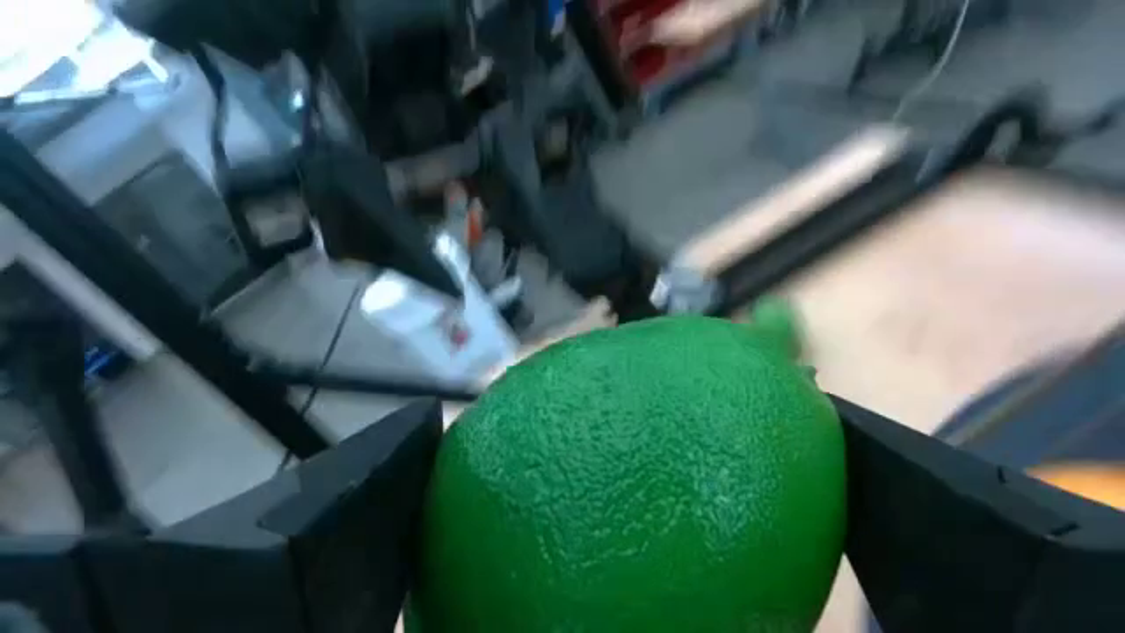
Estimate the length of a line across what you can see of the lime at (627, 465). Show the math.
Physical size ≈ 6.2 cm
Endpoints: (435, 465), (844, 465)
Size in the image = 844 - 435 = 409 px
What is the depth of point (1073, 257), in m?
0.428
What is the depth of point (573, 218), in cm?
53.4
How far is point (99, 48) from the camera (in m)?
4.204
